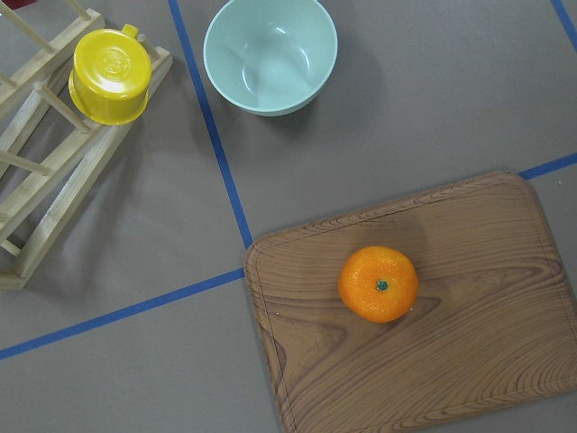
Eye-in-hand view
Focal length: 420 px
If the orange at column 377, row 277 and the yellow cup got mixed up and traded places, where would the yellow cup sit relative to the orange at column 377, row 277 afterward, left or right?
Right

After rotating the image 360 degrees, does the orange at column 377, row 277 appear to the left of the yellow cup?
No

